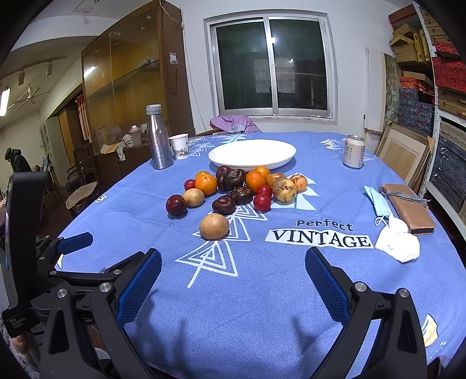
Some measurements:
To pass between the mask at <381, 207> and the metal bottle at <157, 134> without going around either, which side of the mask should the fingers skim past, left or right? Left
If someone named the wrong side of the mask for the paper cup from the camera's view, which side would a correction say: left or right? Left
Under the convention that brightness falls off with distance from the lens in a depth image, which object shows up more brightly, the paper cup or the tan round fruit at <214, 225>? The tan round fruit
